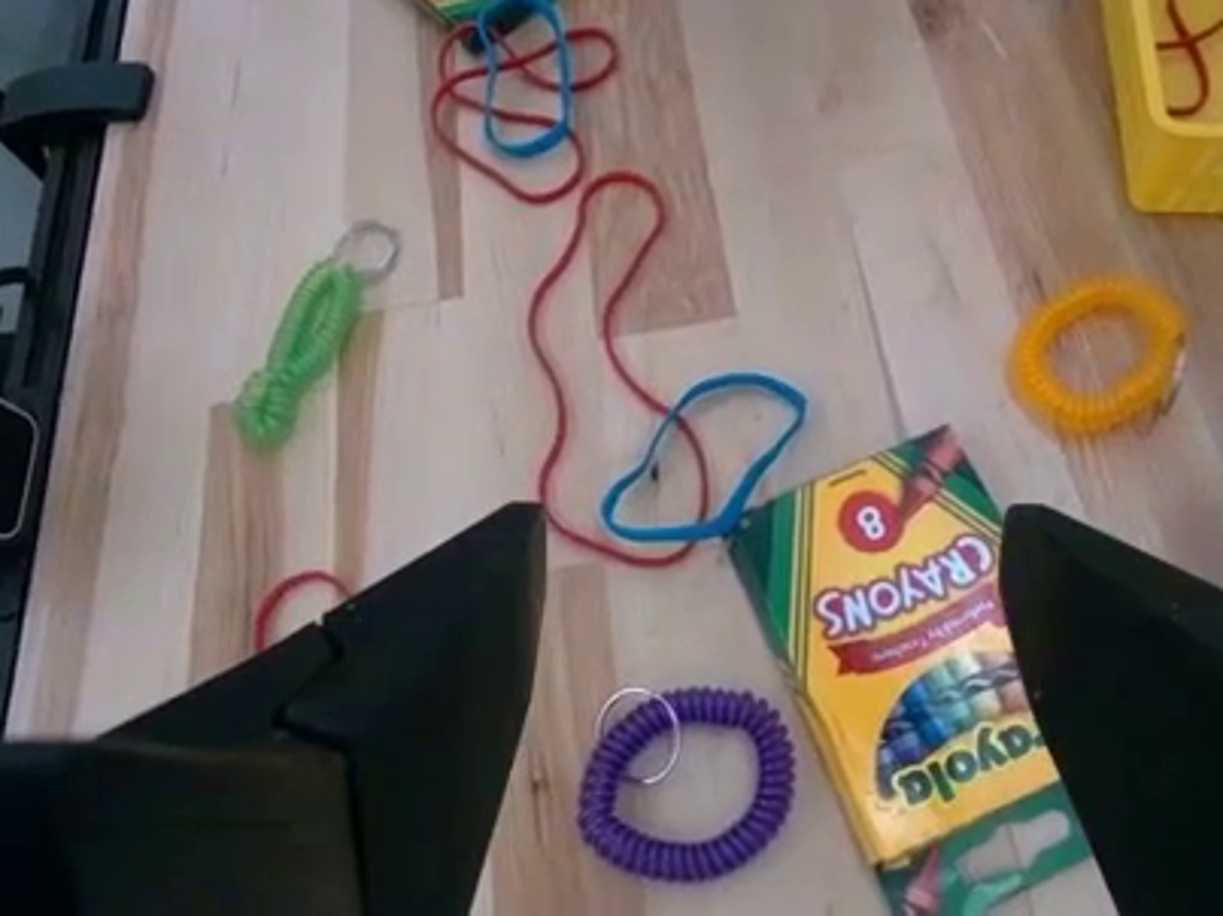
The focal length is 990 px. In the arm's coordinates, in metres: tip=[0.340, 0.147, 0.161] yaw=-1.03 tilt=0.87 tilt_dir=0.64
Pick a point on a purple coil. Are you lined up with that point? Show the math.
Purple coil: at (687, 781)
Where the gripper would land if lowered straight down: (792, 756)
Error right in the picture ~ -0.029 m
Error up in the picture ~ -0.005 m
Picture right, in the arm's axes = (cos(yaw), sin(yaw)) = (cos(-1.03), sin(-1.03)) = (0.515, -0.857)
Picture up, in the arm's axes = (-sin(yaw), cos(yaw)) = (0.857, 0.515)
Move = error right * picture right + error up * picture up = -0.029 * (0.515, -0.857) + (-0.005) * (0.857, 0.515) = (-0.019, 0.022) m
New position = tip + move = (0.340, 0.147) + (-0.019, 0.022) = (0.321, 0.169) m
Distance to move = sqrt((-0.019)**2 + 0.022**2) = 0.029 m
Lined up (within 0.02 m)? 0.029 >= 0.02, so no
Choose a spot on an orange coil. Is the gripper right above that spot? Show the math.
Orange coil: at (1103, 353)
Where the gripper would land if lowered straight down: (792, 756)
Error right in the picture ~ 0.102 m
Error up in the picture ~ 0.117 m
Picture right, in the arm's axes = (cos(yaw), sin(yaw)) = (cos(-1.03), sin(-1.03)) = (0.515, -0.857)
Picture up, in the arm's axes = (-sin(yaw), cos(yaw)) = (0.857, 0.515)
Move = error right * picture right + error up * picture up = 0.102 * (0.515, -0.857) + 0.117 * (0.857, 0.515) = (0.153, -0.027) m
New position = tip + move = (0.340, 0.147) + (0.153, -0.027) = (0.493, 0.120) m
Distance to move = sqrt(0.153**2 + (-0.027)**2) = 0.155 m
Lined up (within 0.02 m)? 0.155 >= 0.02, so no
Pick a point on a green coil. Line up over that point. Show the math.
Green coil: at (301, 350)
Where the gripper would land if lowered straight down: (792, 756)
Error right in the picture ~ -0.156 m
Error up in the picture ~ 0.129 m
Picture right, in the arm's axes = (cos(yaw), sin(yaw)) = (cos(-1.03), sin(-1.03)) = (0.515, -0.857)
Picture up, in the arm's axes = (-sin(yaw), cos(yaw)) = (0.857, 0.515)
Move = error right * picture right + error up * picture up = -0.156 * (0.515, -0.857) + 0.129 * (0.857, 0.515) = (0.030, 0.200) m
New position = tip + move = (0.340, 0.147) + (0.030, 0.200) = (0.370, 0.347) m
Distance to move = sqrt(0.030**2 + 0.200**2) = 0.202 m
Lined up before moving (within 0.02 m)? 0.202 >= 0.02, so no
